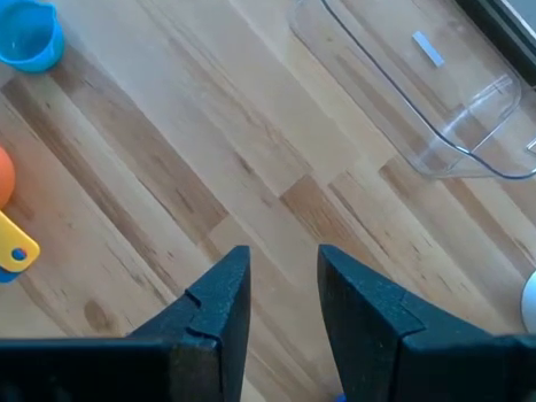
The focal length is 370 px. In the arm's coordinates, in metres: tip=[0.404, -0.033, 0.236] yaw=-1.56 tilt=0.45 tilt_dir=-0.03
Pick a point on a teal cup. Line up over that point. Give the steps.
Teal cup: at (23, 35)
Going straight down, the gripper lands at: (259, 240)
Gap right in the picture ≈ -0.221 m
Gap up in the picture ≈ 0.191 m
Picture right, in the arm's axes = (cos(yaw), sin(yaw)) = (cos(-1.56), sin(-1.56)) = (0.011, -1.000)
Picture up, in the arm's axes = (-sin(yaw), cos(yaw)) = (1.000, 0.011)
Move = gap right · picture right + gap up · picture up = -0.221 · (0.011, -1.000) + 0.191 · (1.000, 0.011) = (0.189, 0.223) m
Goal = tip + move = (0.404, -0.033) + (0.189, 0.223) = (0.593, 0.190) m
Length of the move = √(0.189² + 0.223²) = 0.292 m
Lined up already (within 0.02 m)? 0.292 ≥ 0.02, so no
